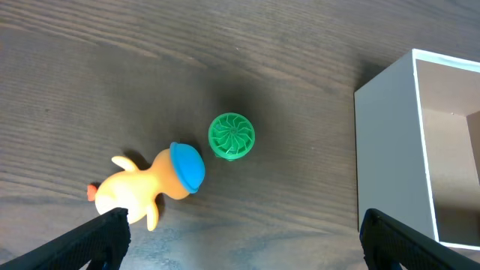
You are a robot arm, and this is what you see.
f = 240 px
If you covered the right half of this photo with your hand, would most of the yellow-orange duck toy at [129, 190] still be visible?
yes
To set a cup at the far left of the pair in the image, next to which object should it go, the yellow-orange duck toy at [129, 190] or the green round toy at [230, 130]?
the yellow-orange duck toy
Which direction, right or left, would the blue cap at [189, 166] travel in this view if relocated to the gripper's other side?
right
